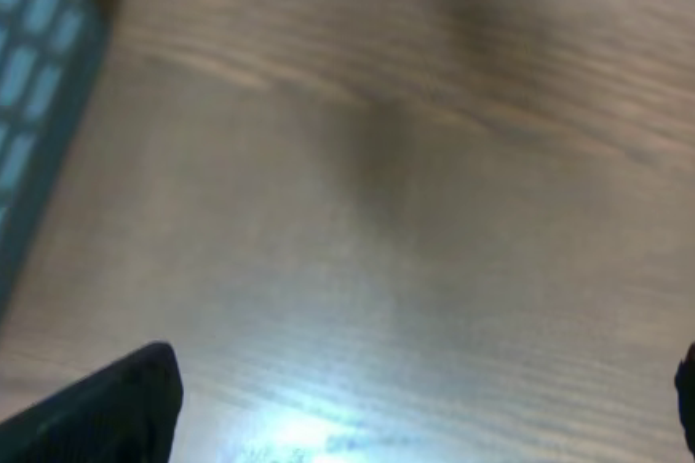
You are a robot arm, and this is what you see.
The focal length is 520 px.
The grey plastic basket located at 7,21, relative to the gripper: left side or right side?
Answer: left
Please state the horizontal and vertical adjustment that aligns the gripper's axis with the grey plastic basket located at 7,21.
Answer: left: 176 millimetres, then up: 40 millimetres
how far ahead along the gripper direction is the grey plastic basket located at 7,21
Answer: 155 millimetres
